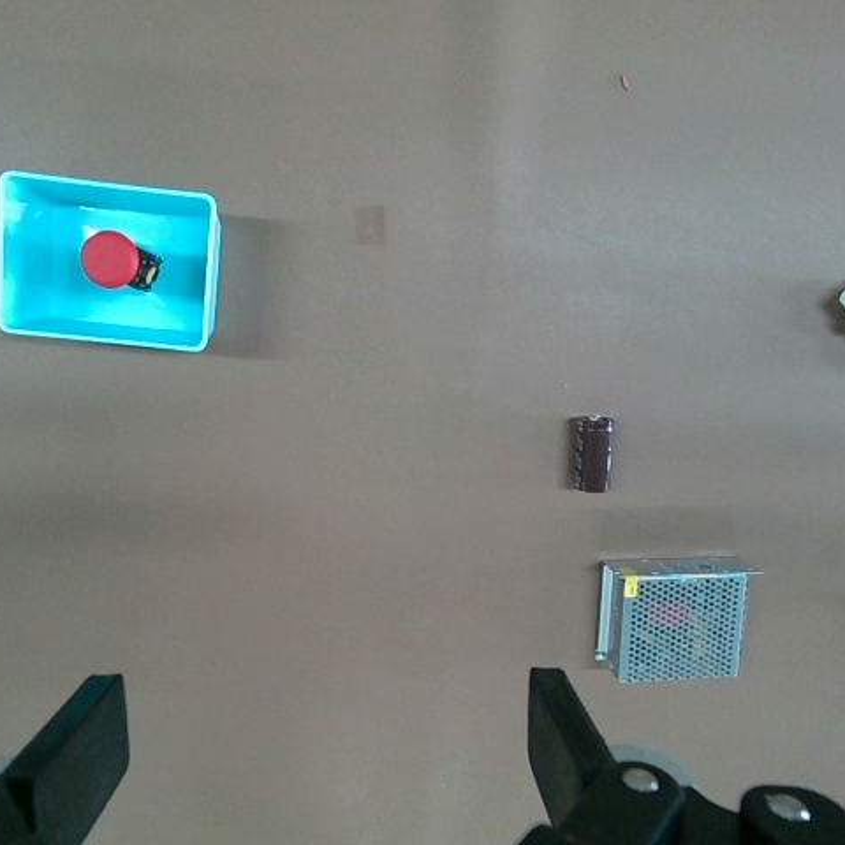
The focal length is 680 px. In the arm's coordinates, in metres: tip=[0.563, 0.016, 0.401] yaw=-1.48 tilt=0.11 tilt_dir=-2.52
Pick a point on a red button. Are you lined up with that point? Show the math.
Red button: pixel (110, 256)
Where the gripper would land: (334, 414)
Offset right in the image ≈ -0.142 m
Offset up in the image ≈ 0.124 m
Image right, in the arm's axes = (cos(yaw), sin(yaw)) = (cos(-1.48), sin(-1.48)) = (0.091, -0.996)
Image up, in the arm's axes = (-sin(yaw), cos(yaw)) = (0.996, 0.091)
Move = offset right * image right + offset up * image up = -0.142 * (0.091, -0.996) + 0.124 * (0.996, 0.091) = (0.111, 0.153) m
New position = tip + move = (0.563, 0.016) + (0.111, 0.153) = (0.674, 0.169) m
Length of the move = sqrt(0.111^2 + 0.153^2) = 0.189 m
Lined up (within 0.02 m)? 0.189 >= 0.02, so no
